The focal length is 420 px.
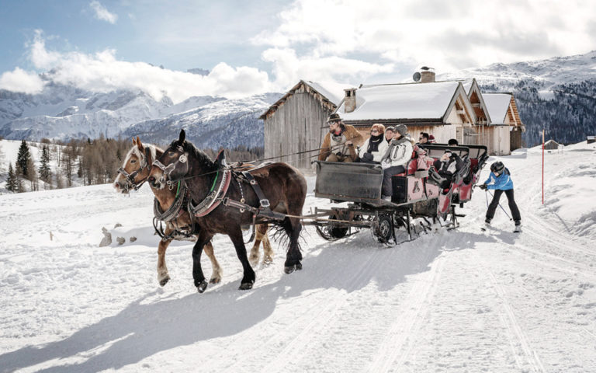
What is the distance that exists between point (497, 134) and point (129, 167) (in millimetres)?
35451

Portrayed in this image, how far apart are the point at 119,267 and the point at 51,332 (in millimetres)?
2544

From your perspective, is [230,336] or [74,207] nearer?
[230,336]

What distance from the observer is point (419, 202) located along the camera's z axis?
8.74 m

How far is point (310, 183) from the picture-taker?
2117 cm

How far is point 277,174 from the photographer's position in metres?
6.65

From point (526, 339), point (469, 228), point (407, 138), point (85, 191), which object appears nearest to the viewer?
point (526, 339)

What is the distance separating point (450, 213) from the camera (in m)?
9.95

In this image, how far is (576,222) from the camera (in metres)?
8.90

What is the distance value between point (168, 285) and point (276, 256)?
7.49 feet

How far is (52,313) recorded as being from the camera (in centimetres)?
496

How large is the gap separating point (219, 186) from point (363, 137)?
3.85 meters

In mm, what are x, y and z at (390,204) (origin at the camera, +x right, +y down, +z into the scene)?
(1660, 326, 7430)

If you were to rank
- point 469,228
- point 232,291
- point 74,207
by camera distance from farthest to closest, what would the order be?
1. point 74,207
2. point 469,228
3. point 232,291

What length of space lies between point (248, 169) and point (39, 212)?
56.2 ft

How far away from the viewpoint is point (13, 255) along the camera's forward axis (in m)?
8.63

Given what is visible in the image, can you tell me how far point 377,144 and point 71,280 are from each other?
222 inches

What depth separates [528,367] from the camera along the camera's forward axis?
333 cm

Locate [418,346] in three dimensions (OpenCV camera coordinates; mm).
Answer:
(1091, 1449, 3754)

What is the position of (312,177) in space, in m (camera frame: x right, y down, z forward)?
(0.80, -0.50, 23.05)

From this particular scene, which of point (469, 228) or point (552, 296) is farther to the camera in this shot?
point (469, 228)

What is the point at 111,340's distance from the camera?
4.16 m

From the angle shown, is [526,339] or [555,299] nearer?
[526,339]
